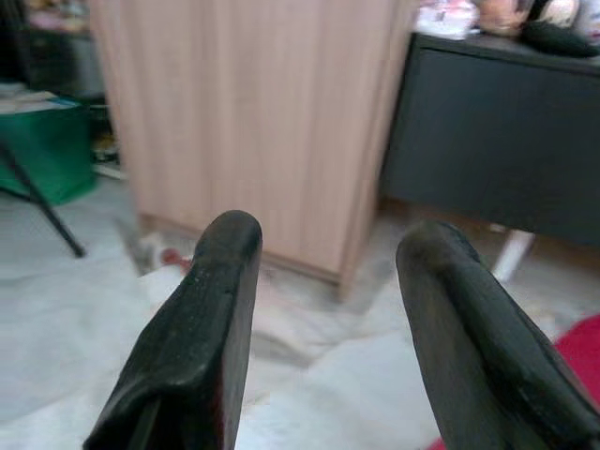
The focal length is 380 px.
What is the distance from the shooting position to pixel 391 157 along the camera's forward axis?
822 mm

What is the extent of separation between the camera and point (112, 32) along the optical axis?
0.695 meters

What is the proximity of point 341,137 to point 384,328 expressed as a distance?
43.3 centimetres

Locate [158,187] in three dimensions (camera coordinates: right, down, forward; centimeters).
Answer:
(-33.4, -8.5, 88.1)

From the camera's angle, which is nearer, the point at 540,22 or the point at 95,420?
the point at 95,420

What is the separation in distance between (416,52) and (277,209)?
1.311 ft

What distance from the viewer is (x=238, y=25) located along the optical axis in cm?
61.1

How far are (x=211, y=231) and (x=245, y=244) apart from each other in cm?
1.2

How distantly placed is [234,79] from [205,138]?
0.146 metres

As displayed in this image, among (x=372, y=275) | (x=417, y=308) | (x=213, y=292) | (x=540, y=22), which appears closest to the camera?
(x=213, y=292)

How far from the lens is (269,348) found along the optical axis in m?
0.771

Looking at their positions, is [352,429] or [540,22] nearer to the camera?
[352,429]

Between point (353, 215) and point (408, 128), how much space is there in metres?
0.213

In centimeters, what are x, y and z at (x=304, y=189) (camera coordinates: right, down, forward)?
(0.3, -6.6, 74.8)

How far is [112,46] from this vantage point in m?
0.712

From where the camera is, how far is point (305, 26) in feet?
1.894

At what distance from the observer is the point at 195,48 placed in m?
0.658

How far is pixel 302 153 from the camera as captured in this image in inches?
27.75

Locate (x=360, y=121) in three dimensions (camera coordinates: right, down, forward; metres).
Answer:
(0.096, -0.170, 0.632)

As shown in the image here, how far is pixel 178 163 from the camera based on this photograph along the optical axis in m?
0.821

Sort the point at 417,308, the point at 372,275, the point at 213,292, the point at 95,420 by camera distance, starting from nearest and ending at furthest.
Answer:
the point at 213,292
the point at 417,308
the point at 95,420
the point at 372,275

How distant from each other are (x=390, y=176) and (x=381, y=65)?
31.6cm

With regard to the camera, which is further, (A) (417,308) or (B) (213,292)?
(A) (417,308)
